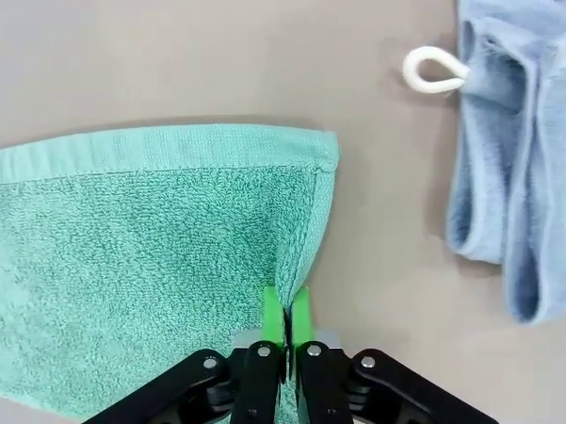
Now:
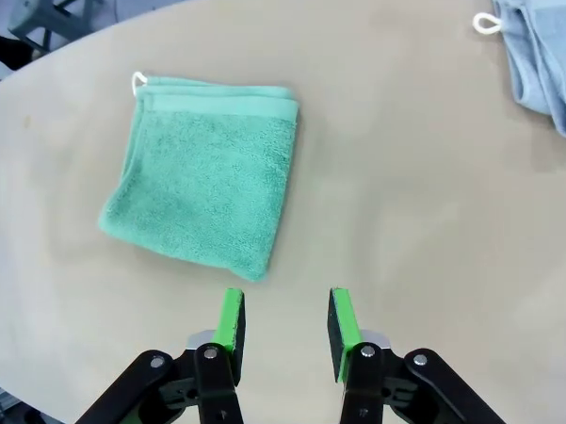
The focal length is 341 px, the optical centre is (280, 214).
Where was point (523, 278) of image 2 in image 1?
out of view
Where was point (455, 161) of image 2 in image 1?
hidden
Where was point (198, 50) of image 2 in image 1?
out of view
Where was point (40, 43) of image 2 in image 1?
out of view
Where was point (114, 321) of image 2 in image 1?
out of view
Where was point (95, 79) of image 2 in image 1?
out of view
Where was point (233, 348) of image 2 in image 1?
on the gripper
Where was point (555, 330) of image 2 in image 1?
out of view
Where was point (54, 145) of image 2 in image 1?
out of view
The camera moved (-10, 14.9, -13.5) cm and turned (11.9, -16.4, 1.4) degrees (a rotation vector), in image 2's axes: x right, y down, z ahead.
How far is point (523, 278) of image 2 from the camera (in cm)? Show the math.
Match in image 1: out of view, so can't triangulate
Depth: about 27.0 cm
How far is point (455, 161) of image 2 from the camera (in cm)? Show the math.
Match in image 1: hidden, so can't triangulate
Depth: about 28.3 cm
